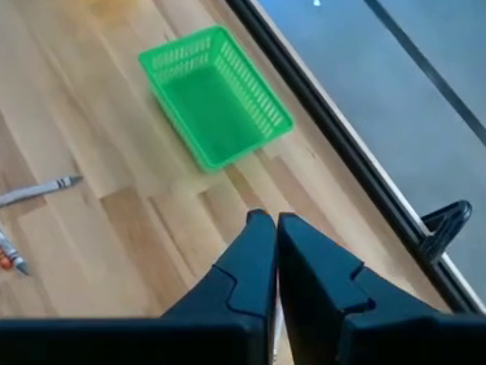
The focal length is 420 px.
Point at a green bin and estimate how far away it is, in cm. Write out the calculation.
Location: (225, 110)
Edges: (180, 39), (251, 151)
Apparent size = sqrt((251 - 180)^2 + (151 - 39)^2) = 133 px
Real size ≈ 15.0 cm
Distance = focal length * real size / apparent size = 420 * 15.0 / 133 = 47.4 cm
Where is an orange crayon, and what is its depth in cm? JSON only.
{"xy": [4, 262], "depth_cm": 37.5}
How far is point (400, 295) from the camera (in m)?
0.065
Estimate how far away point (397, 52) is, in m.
1.907
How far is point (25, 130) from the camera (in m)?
0.437
